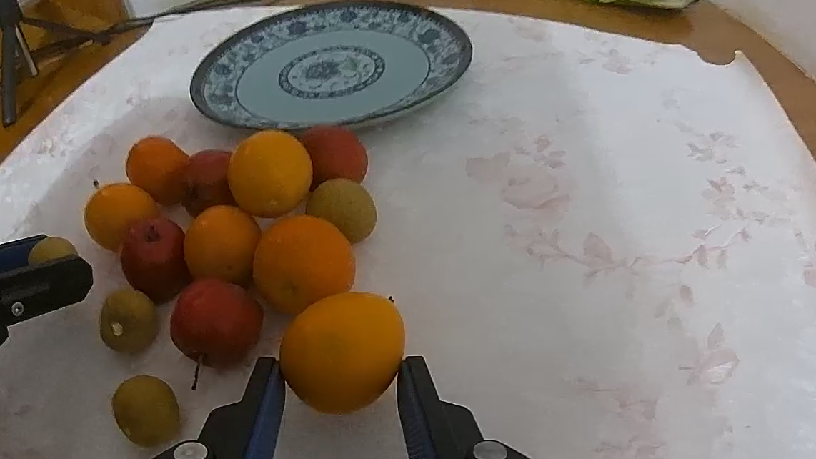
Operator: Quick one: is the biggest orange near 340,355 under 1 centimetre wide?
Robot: Nope.
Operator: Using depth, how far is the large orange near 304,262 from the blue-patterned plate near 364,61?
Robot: About 17.8 centimetres.
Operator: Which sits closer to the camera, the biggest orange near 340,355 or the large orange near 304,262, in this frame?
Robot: The biggest orange.
